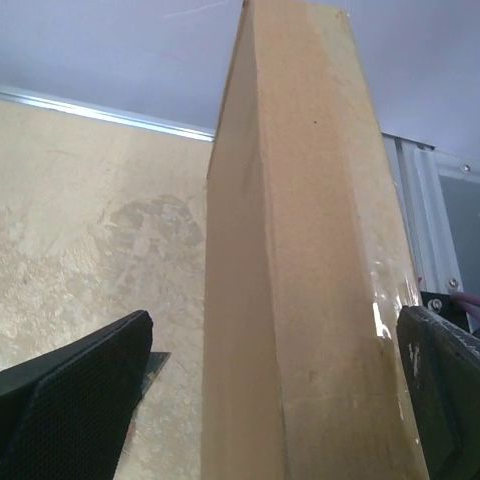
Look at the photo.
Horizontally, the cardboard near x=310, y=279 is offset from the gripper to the right.
